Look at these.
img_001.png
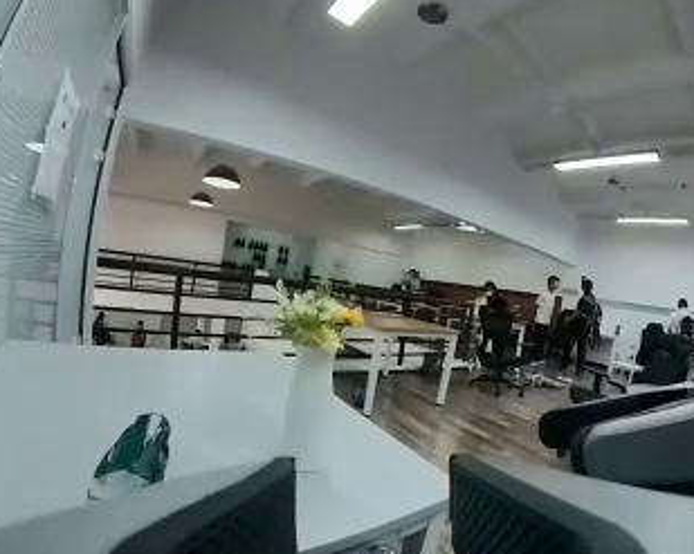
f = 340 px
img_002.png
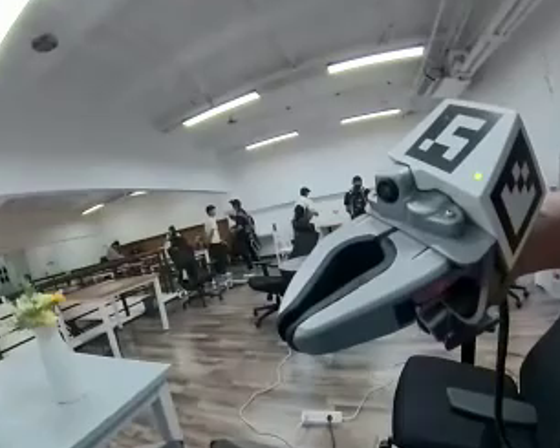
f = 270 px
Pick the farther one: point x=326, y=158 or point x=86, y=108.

Point x=326, y=158.

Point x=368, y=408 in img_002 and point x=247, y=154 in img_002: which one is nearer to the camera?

Point x=368, y=408 in img_002.

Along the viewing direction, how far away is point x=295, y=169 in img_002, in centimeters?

~649 cm.

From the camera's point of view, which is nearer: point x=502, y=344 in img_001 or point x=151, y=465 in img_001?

Point x=151, y=465 in img_001.

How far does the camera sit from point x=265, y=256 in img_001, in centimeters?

~513 cm.

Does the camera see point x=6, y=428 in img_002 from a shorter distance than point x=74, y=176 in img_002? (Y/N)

Y.

